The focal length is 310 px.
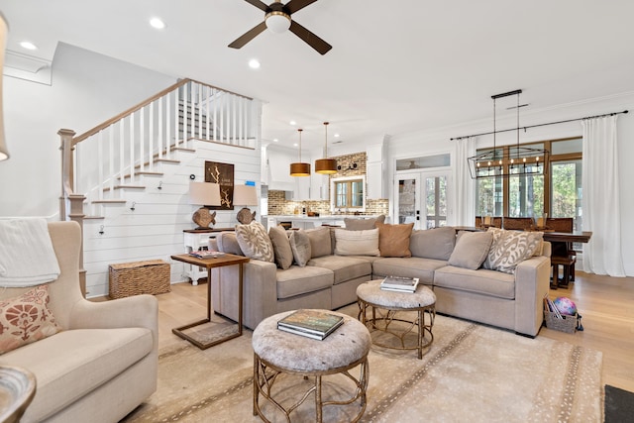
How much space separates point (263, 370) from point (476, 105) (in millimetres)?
5795

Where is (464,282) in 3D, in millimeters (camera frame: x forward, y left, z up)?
(3037, -1442, -699)

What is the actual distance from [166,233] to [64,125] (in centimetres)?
233

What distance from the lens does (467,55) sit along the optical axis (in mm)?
3826

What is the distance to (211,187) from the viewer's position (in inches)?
178

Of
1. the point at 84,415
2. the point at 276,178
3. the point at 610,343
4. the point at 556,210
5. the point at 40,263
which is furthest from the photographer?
the point at 276,178

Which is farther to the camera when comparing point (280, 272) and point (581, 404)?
point (280, 272)

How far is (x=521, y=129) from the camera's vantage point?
6070mm

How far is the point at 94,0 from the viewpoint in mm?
2869

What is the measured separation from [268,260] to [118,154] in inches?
165

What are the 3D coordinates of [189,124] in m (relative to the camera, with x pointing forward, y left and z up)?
(6.03, 2.48, 1.70)

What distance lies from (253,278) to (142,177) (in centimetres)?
268

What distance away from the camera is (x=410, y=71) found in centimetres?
427

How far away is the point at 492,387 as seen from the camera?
1.94m

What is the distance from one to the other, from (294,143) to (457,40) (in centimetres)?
574

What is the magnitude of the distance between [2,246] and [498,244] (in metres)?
3.80

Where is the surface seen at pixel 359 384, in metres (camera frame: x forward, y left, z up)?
(1.63, -0.22, -0.91)

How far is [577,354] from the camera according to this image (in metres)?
2.38

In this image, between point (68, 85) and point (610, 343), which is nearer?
point (610, 343)

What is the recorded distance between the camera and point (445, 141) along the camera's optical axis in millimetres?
7121

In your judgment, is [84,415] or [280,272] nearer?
[84,415]

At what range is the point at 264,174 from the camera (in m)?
8.73

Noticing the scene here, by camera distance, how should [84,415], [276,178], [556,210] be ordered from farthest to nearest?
[276,178] > [556,210] > [84,415]
